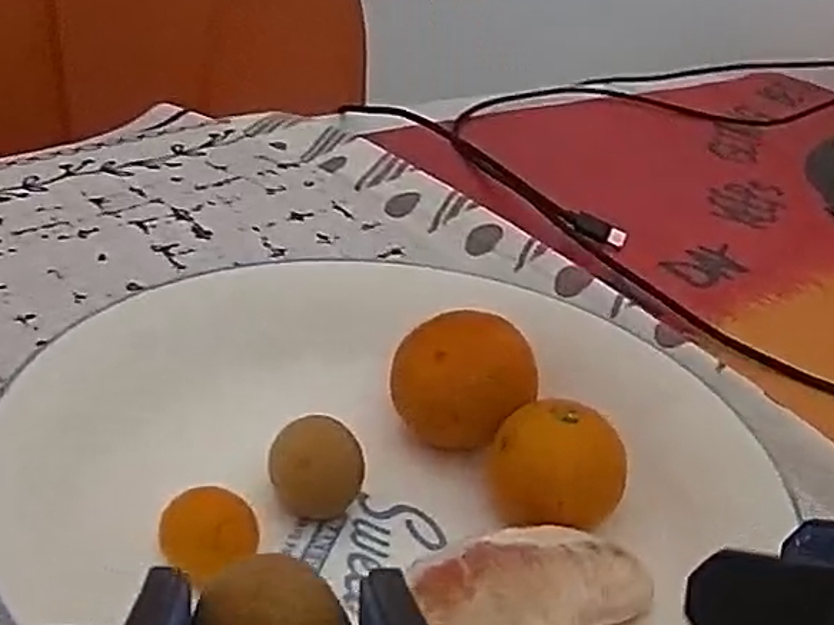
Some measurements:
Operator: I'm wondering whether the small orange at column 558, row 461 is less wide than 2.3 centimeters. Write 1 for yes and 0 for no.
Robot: 0
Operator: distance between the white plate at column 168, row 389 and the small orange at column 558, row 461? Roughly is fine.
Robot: About 11 centimeters.
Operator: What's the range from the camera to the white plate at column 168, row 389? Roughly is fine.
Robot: About 30 centimeters.
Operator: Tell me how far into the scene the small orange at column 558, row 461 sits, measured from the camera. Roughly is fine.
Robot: About 27 centimeters.
